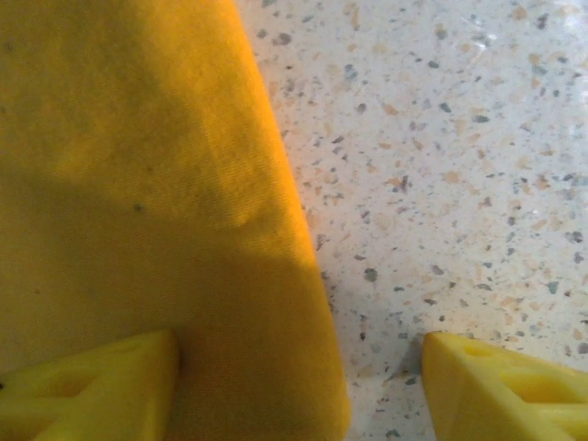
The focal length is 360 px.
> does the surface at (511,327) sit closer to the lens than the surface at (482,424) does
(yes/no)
no
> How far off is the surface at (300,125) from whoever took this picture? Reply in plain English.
The picture puts the surface at (300,125) at a depth of 89 mm.
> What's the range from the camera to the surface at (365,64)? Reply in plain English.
The range from the camera to the surface at (365,64) is 83 mm.
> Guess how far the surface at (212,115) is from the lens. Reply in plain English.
The distance from the camera to the surface at (212,115) comes out to 85 mm.
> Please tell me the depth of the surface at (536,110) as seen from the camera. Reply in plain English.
The surface at (536,110) sits 77 mm from the camera.
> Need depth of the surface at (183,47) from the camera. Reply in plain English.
Looking through the camera, the surface at (183,47) is about 83 mm away.
